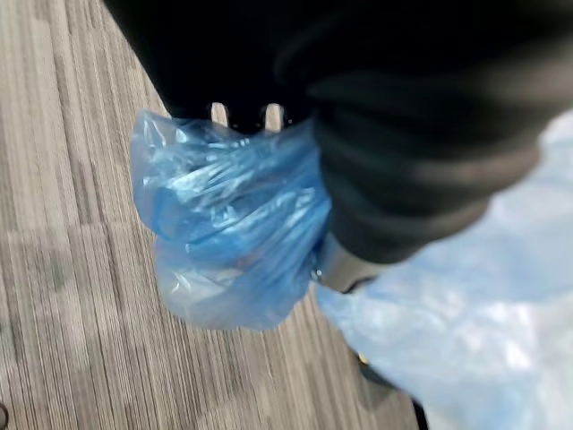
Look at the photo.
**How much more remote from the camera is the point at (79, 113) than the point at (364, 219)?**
437 mm

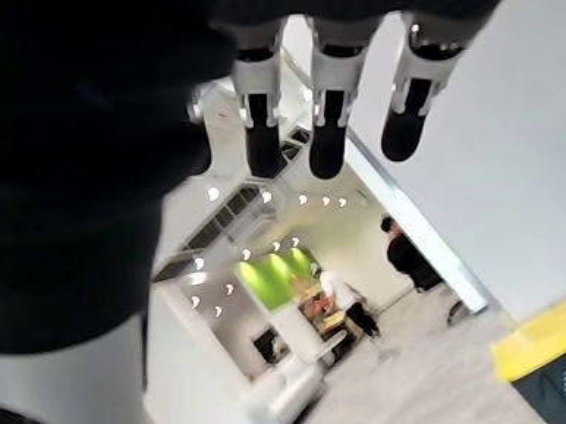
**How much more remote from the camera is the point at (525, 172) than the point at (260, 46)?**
1342 mm

